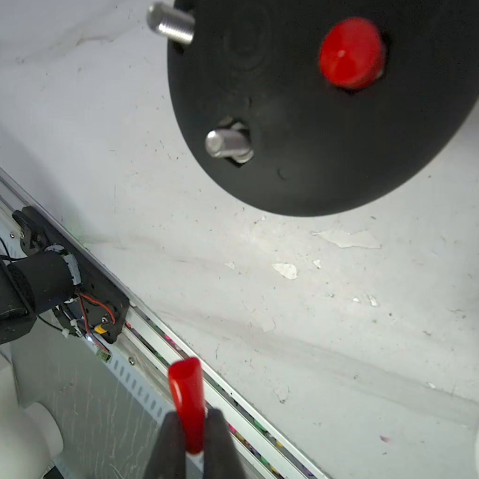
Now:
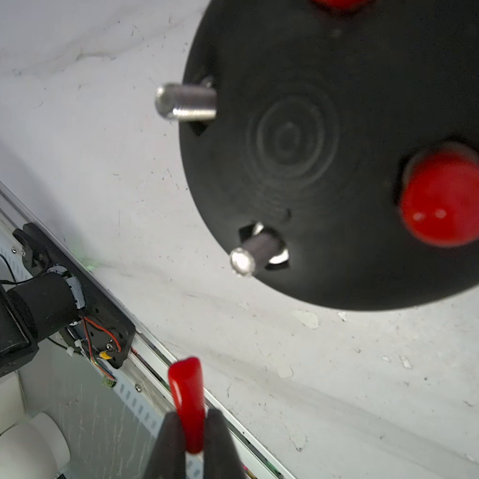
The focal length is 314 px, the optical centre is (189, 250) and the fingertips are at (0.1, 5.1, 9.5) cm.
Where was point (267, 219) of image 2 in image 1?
[234, 110]
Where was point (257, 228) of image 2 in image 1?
[227, 121]
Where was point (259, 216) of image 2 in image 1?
[228, 110]
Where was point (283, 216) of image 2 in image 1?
[246, 104]
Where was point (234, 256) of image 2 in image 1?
[209, 135]
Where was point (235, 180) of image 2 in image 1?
[209, 84]
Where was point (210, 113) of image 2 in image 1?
[188, 38]
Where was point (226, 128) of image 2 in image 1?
[201, 41]
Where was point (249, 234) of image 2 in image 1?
[221, 128]
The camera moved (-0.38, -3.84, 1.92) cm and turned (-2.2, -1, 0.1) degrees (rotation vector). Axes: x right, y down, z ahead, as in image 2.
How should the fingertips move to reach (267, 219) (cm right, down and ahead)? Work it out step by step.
Same point in image 1: (234, 110)
Lens distortion: small
Corrected for the turn = (234, 110) rotated by (2.2, 1, -0.1) degrees = (240, 95)
Parallax in y = 95 - 219 = -124 px
Pixels from centre = 95 - 250 = -155 px
Depth = (focal length * move down - pixels from centre * move ahead) / parallax = (314 * (-3.84) - (-155) * 1.92) / (-124) = (-1205.76 - (-297.6)) / (-124) = -908.16 / (-124) = 7.3 cm
Right of the camera = (x - centre x) * depth / focal length = (267 - 189) * 7.3 / 314 = 1.8 cm
Down from the camera = (y - centre y) * depth / focal length = (219 - 250) * 7.3 / 314 = -0.7 cm
Offset = (right, down, depth) - fingertips = (1.8, -0.7, 7.3) - (0.1, 5.1, 9.5) = (1.7, -5.8, -2.2) cm
Is that point where the fingertips would close? no
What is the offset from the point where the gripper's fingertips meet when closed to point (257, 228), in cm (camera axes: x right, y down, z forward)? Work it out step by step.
Same point in image 1: (227, 121)
Lens distortion: small
Corrected for the turn = (227, 121) rotated by (2.2, 1, -0.1) degrees = (233, 106)
Parallax in y = 106 - 228 = -122 px
Pixels from centre = 106 - 250 = -144 px
Depth = (focal length * move down - pixels from centre * move ahead) / parallax = (314 * (-3.84) - (-144) * 1.92) / (-122) = (-1205.76 - (-276.48)) / (-122) = -929.28 / (-122) = 7.6 cm
Right of the camera = (x - centre x) * depth / focal length = (257 - 189) * 7.6 / 314 = 1.6 cm
Down from the camera = (y - centre y) * depth / focal length = (228 - 250) * 7.6 / 314 = -0.5 cm
Offset = (right, down, depth) - fingertips = (1.6, -0.5, 7.6) - (0.1, 5.1, 9.5) = (1.5, -5.6, -1.9) cm
Is that point where the fingertips would close? no
